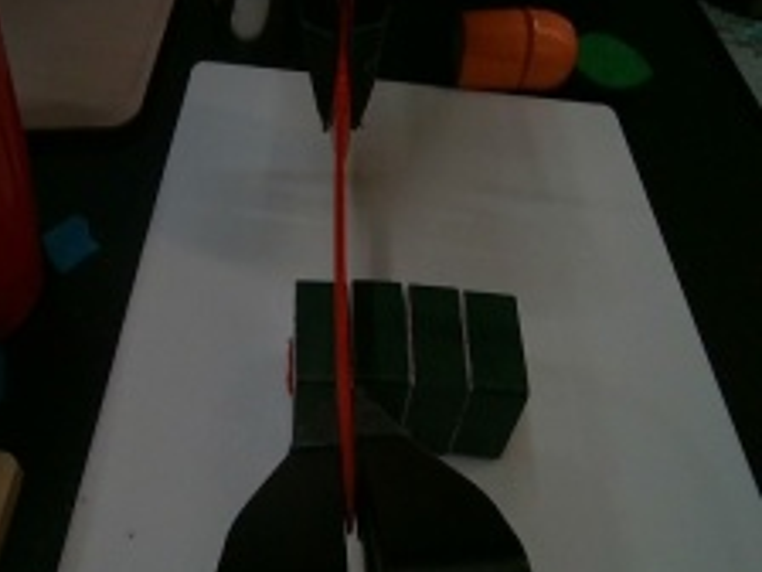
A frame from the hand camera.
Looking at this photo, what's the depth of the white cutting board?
8.0 in
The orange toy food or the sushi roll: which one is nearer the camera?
the sushi roll
